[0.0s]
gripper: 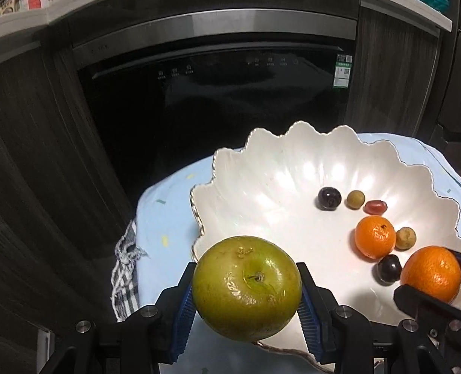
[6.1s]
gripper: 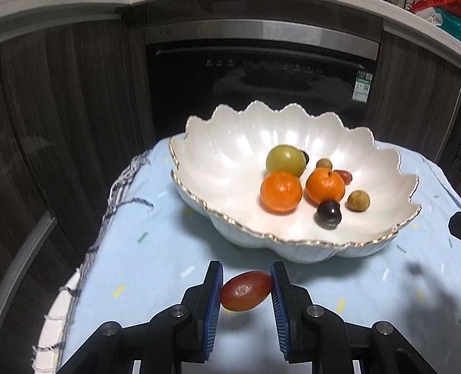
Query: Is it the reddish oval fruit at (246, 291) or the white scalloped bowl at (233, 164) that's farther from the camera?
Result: the white scalloped bowl
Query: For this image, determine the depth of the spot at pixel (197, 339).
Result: 6.1 cm
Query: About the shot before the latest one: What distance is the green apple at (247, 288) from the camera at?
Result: 7.6 cm
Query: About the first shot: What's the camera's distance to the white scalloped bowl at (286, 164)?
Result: 27.8 cm
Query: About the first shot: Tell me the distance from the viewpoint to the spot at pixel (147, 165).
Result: 53.5 cm
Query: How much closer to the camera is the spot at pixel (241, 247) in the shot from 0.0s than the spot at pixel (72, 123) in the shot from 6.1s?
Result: 27.5 cm
